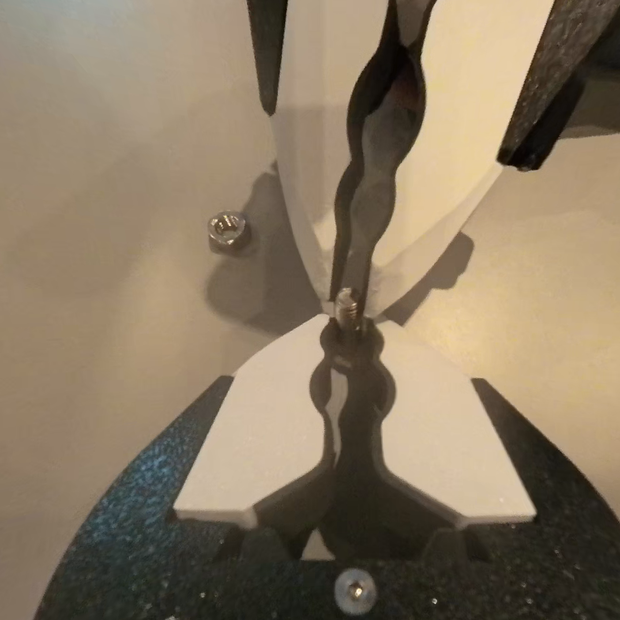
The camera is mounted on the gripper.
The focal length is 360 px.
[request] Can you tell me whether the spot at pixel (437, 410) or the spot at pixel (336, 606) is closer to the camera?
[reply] The spot at pixel (336, 606).
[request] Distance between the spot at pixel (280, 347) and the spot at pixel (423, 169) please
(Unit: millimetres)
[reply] About 64 millimetres.
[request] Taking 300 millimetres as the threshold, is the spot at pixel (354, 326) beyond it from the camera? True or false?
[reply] False.
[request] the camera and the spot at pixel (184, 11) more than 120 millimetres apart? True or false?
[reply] True.
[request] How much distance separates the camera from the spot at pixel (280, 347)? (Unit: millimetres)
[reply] About 109 millimetres.
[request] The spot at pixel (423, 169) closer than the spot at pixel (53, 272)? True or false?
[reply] True.
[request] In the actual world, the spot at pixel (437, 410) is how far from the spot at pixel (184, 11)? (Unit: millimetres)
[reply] About 271 millimetres.
